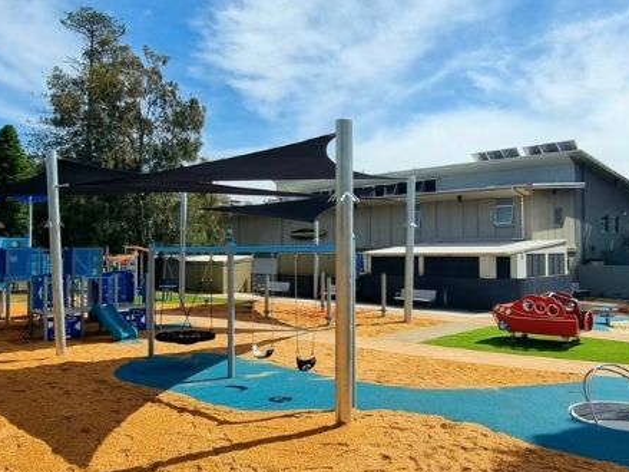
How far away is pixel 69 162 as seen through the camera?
1187 centimetres

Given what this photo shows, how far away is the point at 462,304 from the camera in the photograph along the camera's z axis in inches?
841

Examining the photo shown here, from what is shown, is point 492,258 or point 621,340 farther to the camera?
point 492,258

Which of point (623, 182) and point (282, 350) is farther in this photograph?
point (623, 182)

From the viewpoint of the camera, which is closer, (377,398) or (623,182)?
(377,398)

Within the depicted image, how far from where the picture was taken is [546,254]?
22.1 metres

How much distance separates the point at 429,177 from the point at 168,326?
63.5 ft

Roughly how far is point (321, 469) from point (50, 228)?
845cm

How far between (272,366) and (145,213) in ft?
72.3

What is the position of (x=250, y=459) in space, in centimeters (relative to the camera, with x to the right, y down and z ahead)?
(-62, 224, 564)

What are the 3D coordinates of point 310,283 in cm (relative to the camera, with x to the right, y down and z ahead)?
(-14, 242, 2856)

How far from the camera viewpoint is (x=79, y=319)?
47.4 feet

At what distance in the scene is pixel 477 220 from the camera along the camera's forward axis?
78.7 feet

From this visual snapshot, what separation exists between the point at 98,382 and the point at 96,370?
40.5 inches

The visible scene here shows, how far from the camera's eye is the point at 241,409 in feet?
25.1

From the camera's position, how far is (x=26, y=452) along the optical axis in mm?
6022

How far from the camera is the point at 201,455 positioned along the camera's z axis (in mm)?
5811

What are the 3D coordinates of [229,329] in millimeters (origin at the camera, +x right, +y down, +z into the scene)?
(-1377, 1567, 9559)

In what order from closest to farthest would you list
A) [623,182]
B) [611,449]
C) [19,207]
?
1. [611,449]
2. [623,182]
3. [19,207]

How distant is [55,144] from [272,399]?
2867 cm

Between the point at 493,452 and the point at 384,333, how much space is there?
932 cm

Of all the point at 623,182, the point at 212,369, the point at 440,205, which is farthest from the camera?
the point at 623,182

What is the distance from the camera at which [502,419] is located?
679 centimetres
